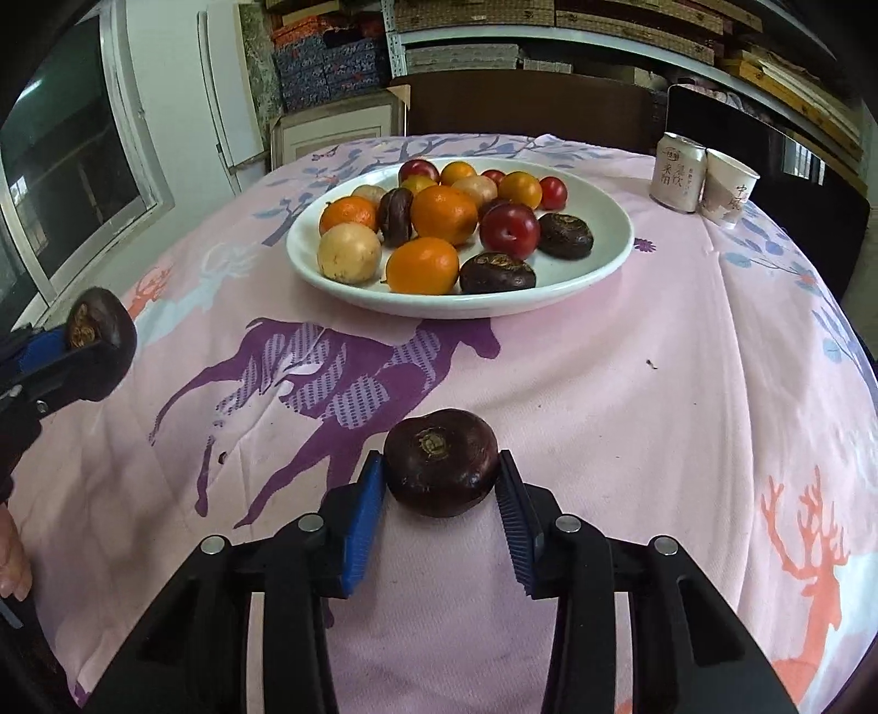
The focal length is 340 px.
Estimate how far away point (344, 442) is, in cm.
15.0
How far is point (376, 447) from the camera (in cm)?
14.7
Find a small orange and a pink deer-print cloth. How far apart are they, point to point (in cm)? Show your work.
Small orange: at (425, 266), depth ≈ 17.1 cm
Pink deer-print cloth: at (699, 397), depth ≈ 14.3 cm
Gap in the image plane ≈ 16.3 cm
Depth gap = 17.1 - 14.3 = 2.8 cm
Straight-line distance = √(gap in the image plane² + depth gap²) = √(16.3² + 2.8²) = 16.5 cm
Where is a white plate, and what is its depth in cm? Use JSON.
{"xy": [300, 241], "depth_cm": 21.7}
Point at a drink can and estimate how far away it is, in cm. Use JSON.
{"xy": [681, 160], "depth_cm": 24.7}
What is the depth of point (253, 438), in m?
0.154
